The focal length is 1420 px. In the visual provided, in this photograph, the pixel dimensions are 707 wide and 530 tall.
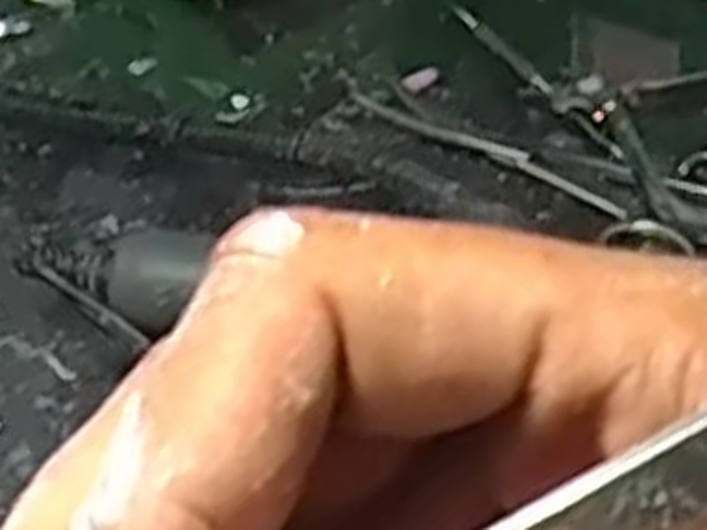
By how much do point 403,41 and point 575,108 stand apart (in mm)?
85

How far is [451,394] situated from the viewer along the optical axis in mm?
135

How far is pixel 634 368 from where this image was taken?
13.6cm

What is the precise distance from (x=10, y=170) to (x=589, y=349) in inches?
14.31

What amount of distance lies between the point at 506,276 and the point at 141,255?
0.817 feet

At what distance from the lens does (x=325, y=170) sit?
45.3 cm

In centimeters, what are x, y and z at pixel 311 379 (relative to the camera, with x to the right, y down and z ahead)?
(-0.4, 1.0, 13.0)

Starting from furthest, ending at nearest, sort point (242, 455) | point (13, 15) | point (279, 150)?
point (13, 15) > point (279, 150) > point (242, 455)

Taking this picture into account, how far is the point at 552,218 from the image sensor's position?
1.419 ft

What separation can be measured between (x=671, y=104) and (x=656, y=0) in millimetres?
117

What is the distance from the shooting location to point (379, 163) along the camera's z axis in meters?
0.45

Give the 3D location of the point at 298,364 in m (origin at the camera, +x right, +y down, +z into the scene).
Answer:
(-0.005, 0.009, 0.129)

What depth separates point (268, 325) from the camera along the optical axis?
0.13 metres

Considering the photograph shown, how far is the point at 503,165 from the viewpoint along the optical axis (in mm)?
455

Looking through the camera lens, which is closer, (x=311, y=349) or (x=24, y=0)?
(x=311, y=349)

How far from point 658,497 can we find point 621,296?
20 mm

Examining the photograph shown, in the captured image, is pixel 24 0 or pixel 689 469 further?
pixel 24 0

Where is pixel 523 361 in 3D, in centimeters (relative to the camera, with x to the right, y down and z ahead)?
(1.6, 0.9, 13.5)

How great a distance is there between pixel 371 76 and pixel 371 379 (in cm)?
38.2

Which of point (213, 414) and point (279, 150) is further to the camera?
point (279, 150)

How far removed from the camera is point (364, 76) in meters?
0.51

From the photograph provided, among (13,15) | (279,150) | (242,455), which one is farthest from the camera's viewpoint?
(13,15)

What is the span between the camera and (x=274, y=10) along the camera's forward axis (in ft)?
1.85
